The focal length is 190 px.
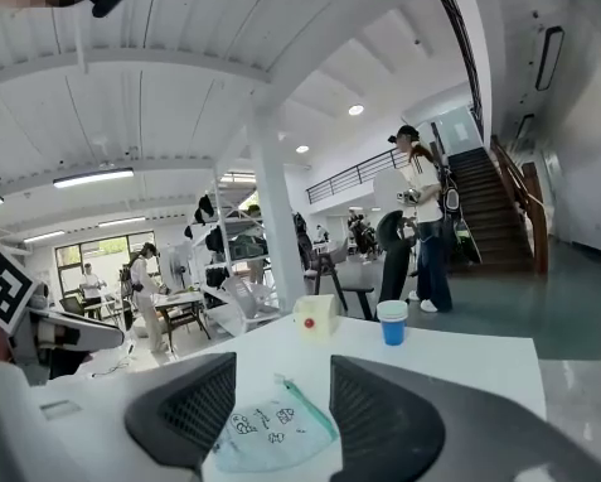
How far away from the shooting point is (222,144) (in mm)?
2690

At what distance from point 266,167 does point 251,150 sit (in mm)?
345

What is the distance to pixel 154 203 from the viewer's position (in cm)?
372.0

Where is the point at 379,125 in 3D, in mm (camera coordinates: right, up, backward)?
(2356, 3396, -5053)

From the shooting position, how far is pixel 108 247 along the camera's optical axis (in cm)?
339.1

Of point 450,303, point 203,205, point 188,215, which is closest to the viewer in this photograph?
point 450,303

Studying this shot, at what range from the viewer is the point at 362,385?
0.064 metres

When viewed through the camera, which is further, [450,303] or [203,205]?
[203,205]

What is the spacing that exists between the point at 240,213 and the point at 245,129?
1103mm

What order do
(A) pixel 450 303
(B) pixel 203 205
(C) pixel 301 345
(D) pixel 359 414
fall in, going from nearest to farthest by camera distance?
1. (D) pixel 359 414
2. (C) pixel 301 345
3. (A) pixel 450 303
4. (B) pixel 203 205

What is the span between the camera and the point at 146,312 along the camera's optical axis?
6.158ft

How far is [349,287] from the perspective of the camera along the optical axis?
1.367 metres

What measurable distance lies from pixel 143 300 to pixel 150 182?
2.455 m

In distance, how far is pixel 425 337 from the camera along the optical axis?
0.412 metres

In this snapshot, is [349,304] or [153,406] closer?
[153,406]

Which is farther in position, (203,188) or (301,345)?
(203,188)

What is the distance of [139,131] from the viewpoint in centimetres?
176.8

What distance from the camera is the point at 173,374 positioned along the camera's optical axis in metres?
0.052

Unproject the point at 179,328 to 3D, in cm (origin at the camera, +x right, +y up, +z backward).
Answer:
(-207.2, -148.7, -265.4)

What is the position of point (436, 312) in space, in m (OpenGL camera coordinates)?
(1.268, -0.621, -1.493)

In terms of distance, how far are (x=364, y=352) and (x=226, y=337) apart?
2357mm

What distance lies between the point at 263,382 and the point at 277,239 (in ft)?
5.039

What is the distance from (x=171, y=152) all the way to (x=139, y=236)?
2838 millimetres
